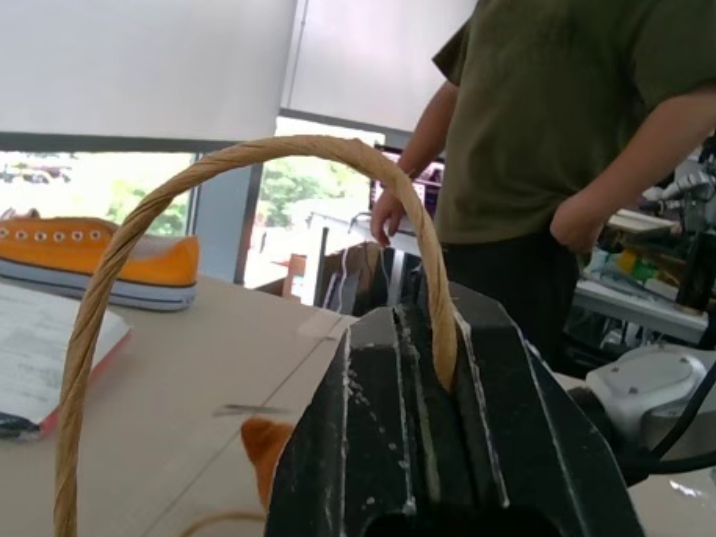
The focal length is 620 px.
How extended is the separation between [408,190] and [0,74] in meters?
1.02

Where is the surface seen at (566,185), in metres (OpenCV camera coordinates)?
(0.338, -0.135, 1.006)

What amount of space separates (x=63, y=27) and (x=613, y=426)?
3.321 feet

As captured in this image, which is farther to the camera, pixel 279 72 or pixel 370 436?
pixel 279 72

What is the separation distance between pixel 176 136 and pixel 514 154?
2.396ft

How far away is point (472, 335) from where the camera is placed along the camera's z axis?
73mm

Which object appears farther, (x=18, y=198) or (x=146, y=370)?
(x=18, y=198)

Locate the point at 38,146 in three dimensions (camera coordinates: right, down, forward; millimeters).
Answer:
(-518, -198, 1007)

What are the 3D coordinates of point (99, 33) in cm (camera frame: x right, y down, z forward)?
(-44.0, -40.1, 106.0)

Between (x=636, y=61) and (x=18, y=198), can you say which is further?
(x=18, y=198)

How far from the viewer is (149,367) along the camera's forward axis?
537 mm

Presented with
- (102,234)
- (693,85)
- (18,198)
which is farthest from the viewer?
(18,198)

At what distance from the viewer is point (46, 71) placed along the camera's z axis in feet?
3.21

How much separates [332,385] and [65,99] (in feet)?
3.66

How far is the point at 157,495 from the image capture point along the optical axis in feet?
1.23

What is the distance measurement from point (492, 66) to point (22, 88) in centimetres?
74.6

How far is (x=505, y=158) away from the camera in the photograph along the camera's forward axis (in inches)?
40.60

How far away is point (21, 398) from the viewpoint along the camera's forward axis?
0.41 metres

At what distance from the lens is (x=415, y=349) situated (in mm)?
75

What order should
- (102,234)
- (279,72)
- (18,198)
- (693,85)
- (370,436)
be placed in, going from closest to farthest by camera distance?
(370,436)
(102,234)
(693,85)
(18,198)
(279,72)

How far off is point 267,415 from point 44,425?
16.2 cm

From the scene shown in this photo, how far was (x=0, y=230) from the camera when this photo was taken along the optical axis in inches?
25.65

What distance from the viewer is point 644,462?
0.31m
